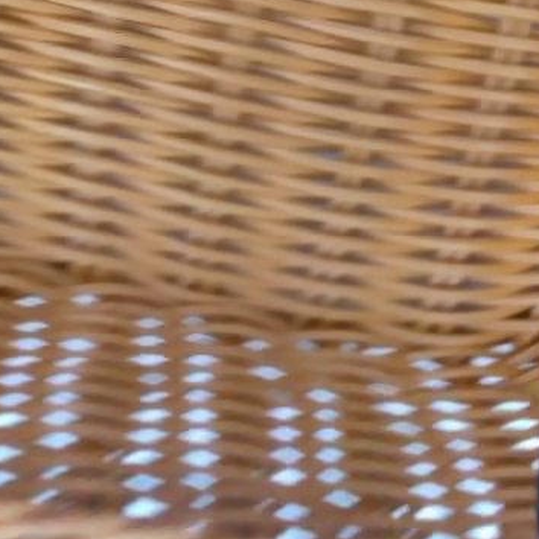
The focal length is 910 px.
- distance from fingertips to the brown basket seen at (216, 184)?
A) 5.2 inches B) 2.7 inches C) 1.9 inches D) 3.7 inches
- D) 3.7 inches
